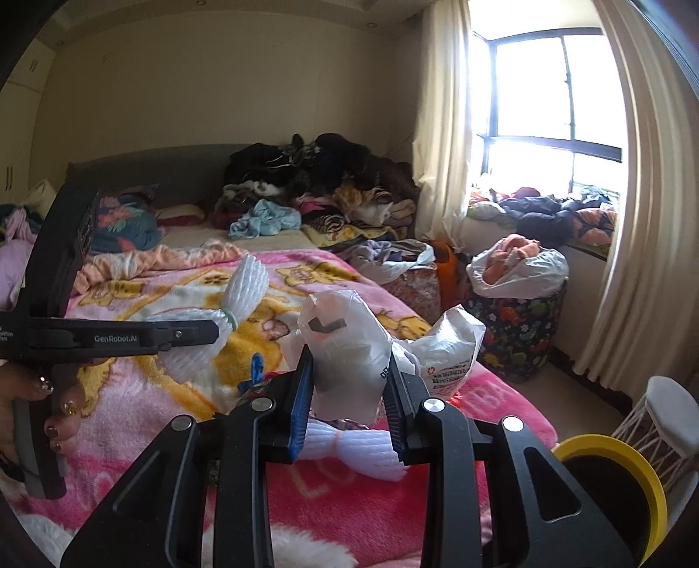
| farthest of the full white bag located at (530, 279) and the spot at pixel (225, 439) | the full white bag located at (530, 279) |
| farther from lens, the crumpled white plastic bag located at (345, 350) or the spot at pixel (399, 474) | the spot at pixel (399, 474) |
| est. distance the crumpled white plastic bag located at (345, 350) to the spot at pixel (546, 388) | 1385 millimeters |
